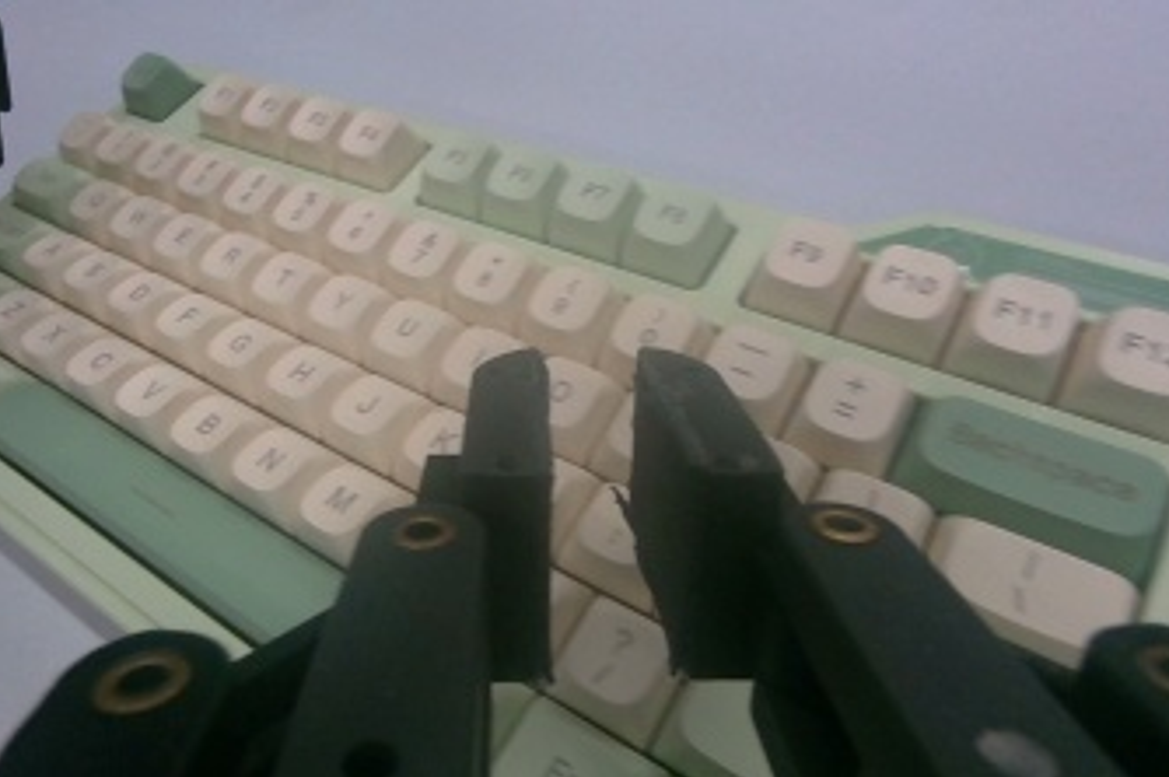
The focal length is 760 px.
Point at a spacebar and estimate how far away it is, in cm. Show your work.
Pixel: (239, 568)
Edge pixels: (129, 546), (180, 471)
Size in the image = √((180 - 129)² + (546 - 471)²) = 91 px
Real size ≈ 1.7 cm
Distance = focal length · real size / size in the image = 760 · 1.7 / 91 = 14.2 cm
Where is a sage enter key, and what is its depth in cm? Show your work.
Pixel: (995, 467)
Edge pixels: (1017, 529), (1054, 427)
Size in the image = √((1054 - 1017)² + (529 - 427)²) = 109 px
Real size ≈ 1.7 cm
Distance = focal length · real size / size in the image = 760 · 1.7 / 109 = 11.9 cm
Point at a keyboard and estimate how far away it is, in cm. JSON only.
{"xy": [166, 358], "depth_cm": 17.5}
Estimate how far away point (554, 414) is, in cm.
13.9
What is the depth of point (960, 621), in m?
0.06
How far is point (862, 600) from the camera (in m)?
0.07
